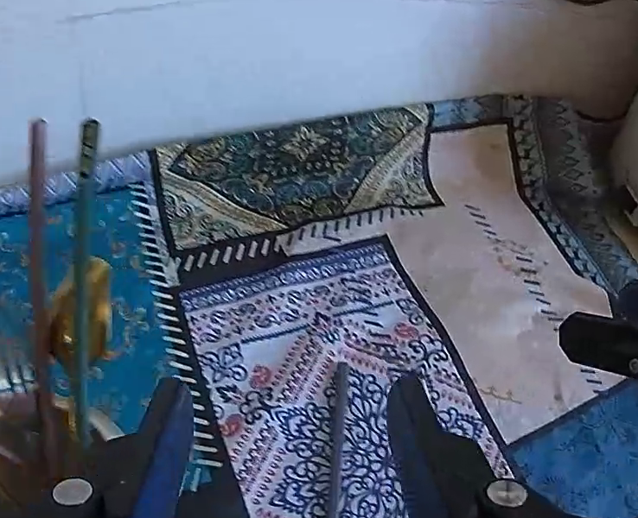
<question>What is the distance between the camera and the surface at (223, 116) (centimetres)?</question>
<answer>39.6</answer>
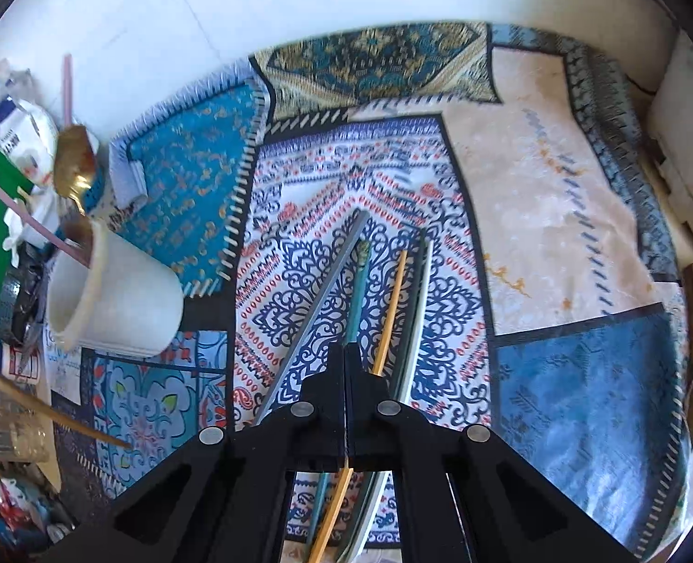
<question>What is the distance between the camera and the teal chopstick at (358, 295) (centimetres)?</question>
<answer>17.9</answer>
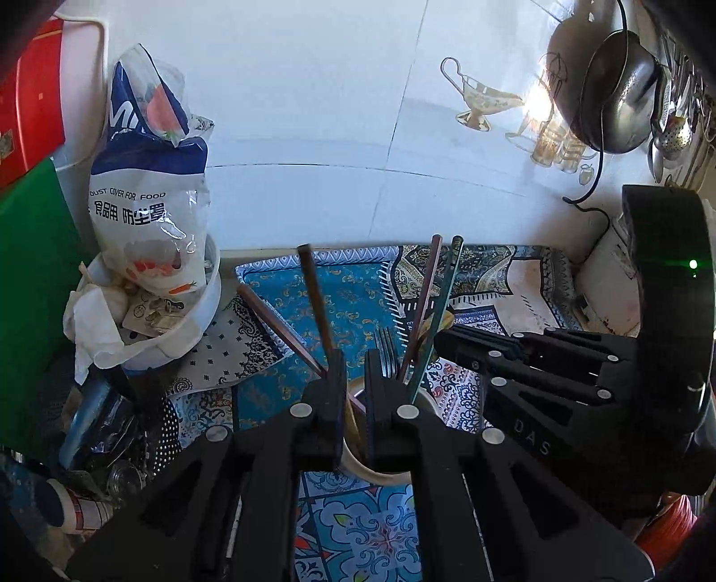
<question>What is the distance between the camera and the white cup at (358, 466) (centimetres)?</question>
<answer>16.8</answer>
